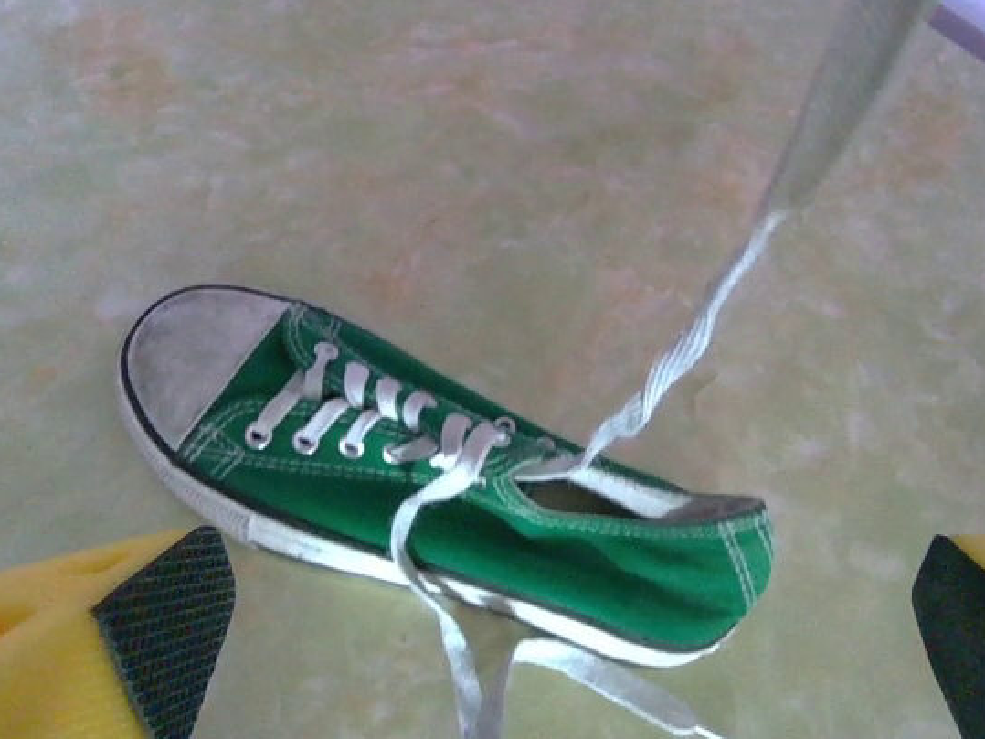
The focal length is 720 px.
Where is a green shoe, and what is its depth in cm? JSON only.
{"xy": [287, 423], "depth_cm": 26.3}
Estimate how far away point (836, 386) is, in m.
0.360
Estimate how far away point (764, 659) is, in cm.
27.6
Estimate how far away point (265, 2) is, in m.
0.470
